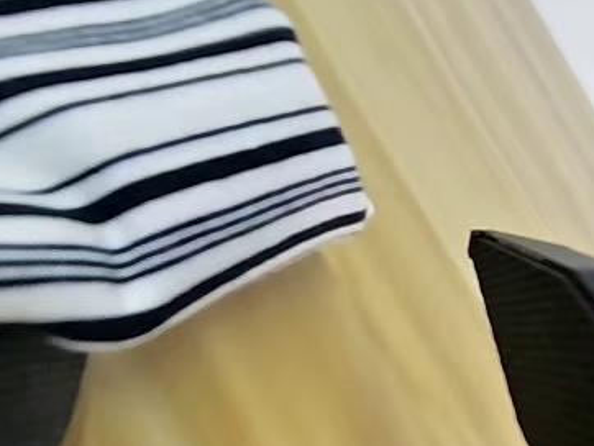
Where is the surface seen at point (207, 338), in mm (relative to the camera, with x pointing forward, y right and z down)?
(108, -20, 25)

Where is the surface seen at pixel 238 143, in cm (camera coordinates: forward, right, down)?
(10.6, -1.3, -1.7)

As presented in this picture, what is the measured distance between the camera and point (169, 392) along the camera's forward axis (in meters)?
0.098

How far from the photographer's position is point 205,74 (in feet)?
0.352

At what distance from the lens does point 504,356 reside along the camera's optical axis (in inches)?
3.54

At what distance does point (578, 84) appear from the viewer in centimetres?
55.4

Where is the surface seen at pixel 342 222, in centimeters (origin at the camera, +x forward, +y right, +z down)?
(12.7, 1.1, 0.0)

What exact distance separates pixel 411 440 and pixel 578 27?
54.1cm

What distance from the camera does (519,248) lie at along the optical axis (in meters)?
0.088

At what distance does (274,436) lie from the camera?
0.113 meters

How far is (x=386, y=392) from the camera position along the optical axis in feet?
0.477

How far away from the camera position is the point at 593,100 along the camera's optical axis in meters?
0.570

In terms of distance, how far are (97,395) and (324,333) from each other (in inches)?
2.54

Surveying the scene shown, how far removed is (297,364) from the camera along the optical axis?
12.5cm

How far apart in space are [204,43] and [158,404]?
0.078m
